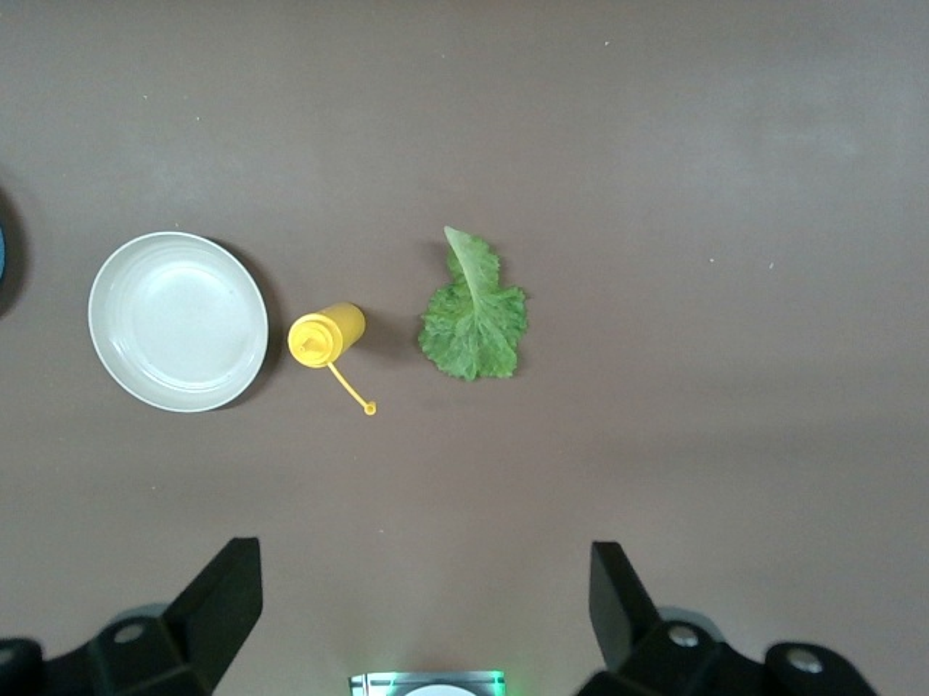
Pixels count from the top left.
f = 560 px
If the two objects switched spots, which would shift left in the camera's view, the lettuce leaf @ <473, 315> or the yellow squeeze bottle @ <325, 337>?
the lettuce leaf
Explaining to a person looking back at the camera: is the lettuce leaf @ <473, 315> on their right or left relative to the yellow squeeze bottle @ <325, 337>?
left
